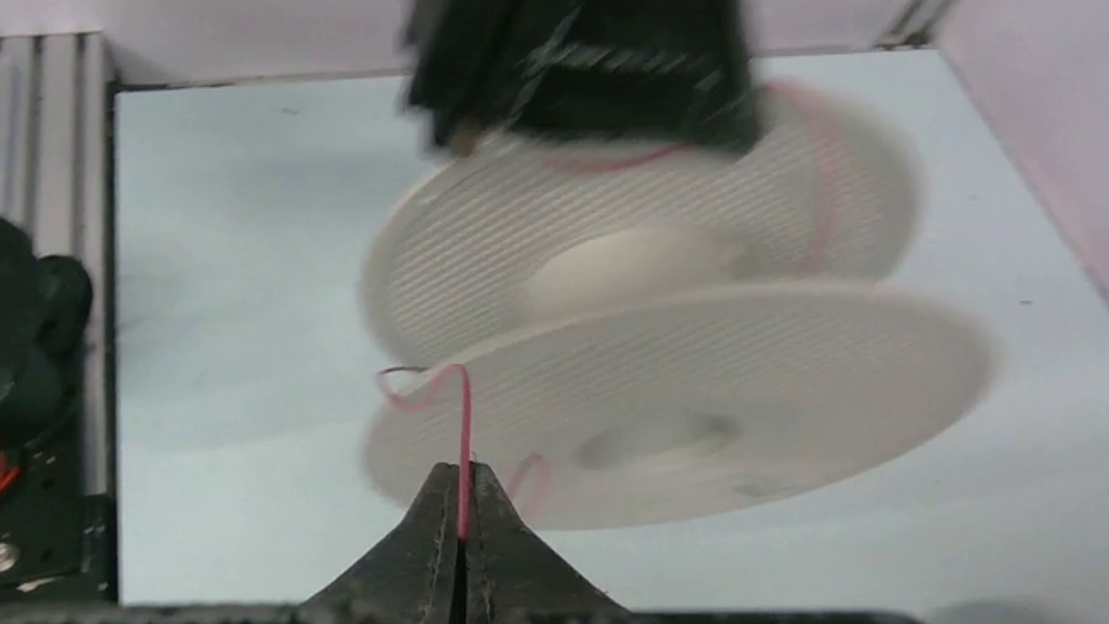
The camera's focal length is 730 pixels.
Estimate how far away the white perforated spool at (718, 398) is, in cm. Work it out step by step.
True size ≈ 14.2 cm
Edges: (475, 451), (989, 341)
Apparent size = √((989 − 475)² + (451 − 341)²) = 526 px
Depth = focal length × true size ÷ apparent size = 730 × 14.2 ÷ 526 = 19.7 cm
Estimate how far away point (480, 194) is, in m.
0.218
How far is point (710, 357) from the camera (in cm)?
18.5
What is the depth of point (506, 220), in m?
0.228
